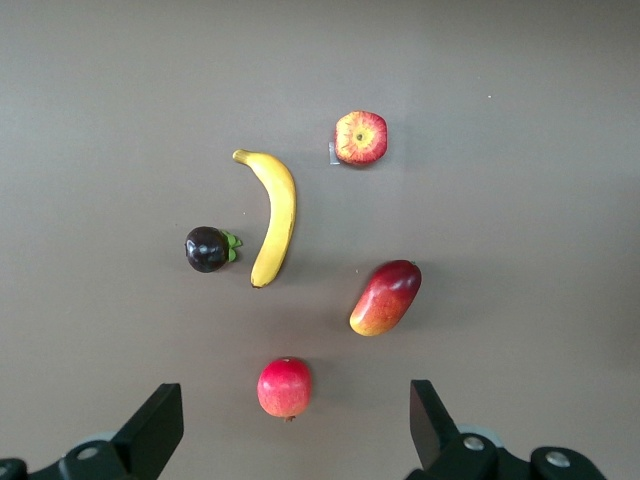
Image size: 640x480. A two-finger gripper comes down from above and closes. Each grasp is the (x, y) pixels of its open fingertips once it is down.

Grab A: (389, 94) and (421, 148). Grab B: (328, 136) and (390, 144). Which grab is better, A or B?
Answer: B

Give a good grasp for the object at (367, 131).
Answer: [[327, 140], [391, 139]]

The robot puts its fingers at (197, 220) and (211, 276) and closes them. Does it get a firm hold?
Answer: Yes

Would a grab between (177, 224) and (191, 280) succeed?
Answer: No

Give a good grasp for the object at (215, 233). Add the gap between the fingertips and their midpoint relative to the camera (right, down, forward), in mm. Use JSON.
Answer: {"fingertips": [[199, 218], [226, 272]], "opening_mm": 83, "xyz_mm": [-152, 2, 534]}

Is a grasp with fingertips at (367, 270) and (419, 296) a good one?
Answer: Yes

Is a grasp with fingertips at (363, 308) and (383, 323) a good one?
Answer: No

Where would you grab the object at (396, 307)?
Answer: [[359, 284], [410, 311]]

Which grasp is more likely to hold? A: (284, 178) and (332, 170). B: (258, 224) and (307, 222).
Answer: B

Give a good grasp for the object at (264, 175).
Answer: [[264, 217], [305, 211]]

